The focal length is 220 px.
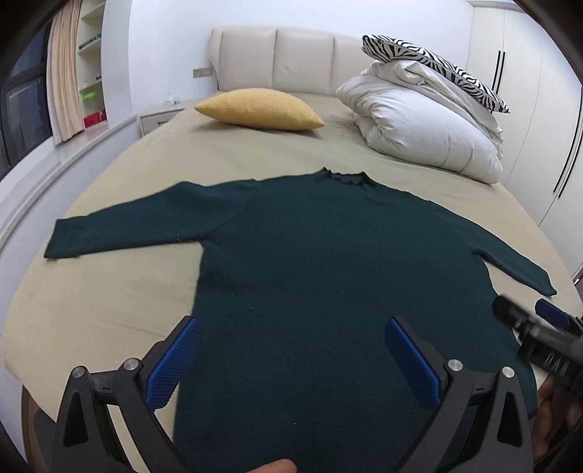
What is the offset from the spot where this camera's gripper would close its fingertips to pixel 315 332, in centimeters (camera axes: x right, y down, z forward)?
(2.2, 4.5, 7.8)

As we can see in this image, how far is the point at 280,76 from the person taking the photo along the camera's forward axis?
128.8 centimetres

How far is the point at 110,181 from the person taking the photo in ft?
1.262

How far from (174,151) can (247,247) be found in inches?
16.83

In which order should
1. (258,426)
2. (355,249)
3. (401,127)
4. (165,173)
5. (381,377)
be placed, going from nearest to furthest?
(258,426)
(381,377)
(355,249)
(165,173)
(401,127)

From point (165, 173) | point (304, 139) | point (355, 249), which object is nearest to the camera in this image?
point (355, 249)

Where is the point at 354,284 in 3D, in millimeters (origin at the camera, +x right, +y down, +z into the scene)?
(72, 39, 253)

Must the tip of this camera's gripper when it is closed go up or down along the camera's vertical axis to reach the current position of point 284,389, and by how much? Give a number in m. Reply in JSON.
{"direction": "down", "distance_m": 0.085}

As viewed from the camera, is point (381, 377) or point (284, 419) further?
point (381, 377)

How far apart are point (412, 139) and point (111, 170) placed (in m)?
0.829

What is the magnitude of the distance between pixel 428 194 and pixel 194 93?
6.528 ft

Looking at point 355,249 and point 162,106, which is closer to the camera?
point 355,249

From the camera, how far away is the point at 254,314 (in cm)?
21.5

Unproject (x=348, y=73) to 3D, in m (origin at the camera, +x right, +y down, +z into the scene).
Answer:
(0.403, -1.291, 1.216)

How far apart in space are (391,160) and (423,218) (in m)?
0.289

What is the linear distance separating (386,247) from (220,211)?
245mm

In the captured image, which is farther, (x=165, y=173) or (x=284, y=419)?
(x=165, y=173)

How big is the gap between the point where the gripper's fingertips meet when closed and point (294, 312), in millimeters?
95

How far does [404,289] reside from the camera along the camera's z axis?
0.828 feet

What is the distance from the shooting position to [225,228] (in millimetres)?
293

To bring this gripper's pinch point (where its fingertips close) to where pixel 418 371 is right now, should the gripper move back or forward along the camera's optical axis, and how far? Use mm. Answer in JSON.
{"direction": "back", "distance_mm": 60}

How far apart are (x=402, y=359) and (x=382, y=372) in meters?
0.120

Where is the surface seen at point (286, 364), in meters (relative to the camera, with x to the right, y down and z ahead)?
(-0.006, 0.103, 0.183)

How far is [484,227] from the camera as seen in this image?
1.304 ft

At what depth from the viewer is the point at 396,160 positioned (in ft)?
1.874

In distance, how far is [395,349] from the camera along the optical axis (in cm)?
9.6

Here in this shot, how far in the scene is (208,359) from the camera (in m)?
0.177
